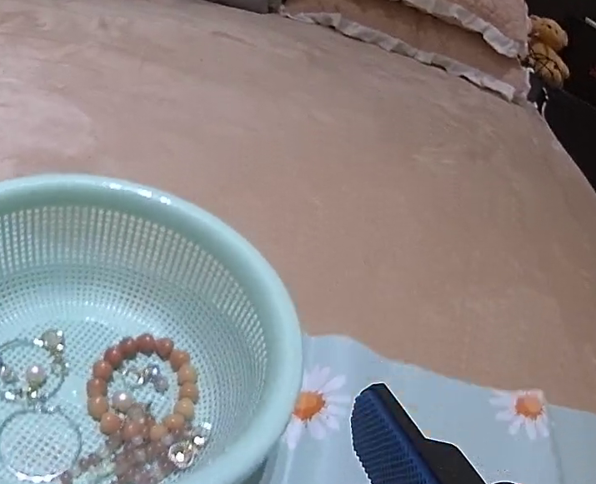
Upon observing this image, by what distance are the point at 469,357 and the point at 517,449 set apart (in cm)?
8.8

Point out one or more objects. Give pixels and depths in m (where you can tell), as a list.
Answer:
- daisy cloth (526, 446): 0.319 m
- pinkish bead strand (142, 459)
- beige bed (193, 113): 0.578 m
- orange bead bracelet (142, 383)

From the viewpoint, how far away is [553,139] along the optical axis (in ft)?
3.567

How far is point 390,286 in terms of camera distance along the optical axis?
0.426m

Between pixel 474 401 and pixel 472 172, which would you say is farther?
pixel 472 172

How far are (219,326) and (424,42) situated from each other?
1.143 m

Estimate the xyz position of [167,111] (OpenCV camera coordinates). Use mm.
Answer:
(-145, -152, 565)

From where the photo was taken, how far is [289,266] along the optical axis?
407 mm

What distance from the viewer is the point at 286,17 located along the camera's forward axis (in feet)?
4.020

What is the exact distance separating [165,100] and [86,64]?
0.146 meters

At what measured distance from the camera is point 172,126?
538 millimetres

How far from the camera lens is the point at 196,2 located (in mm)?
1138

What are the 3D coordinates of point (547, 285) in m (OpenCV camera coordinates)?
(0.281, 0.044, 0.520)

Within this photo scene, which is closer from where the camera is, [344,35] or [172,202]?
[172,202]

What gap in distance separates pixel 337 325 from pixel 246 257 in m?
0.116

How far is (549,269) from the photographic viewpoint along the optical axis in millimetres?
551

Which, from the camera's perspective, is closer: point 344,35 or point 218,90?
point 218,90

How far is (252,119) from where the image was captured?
61.2 cm
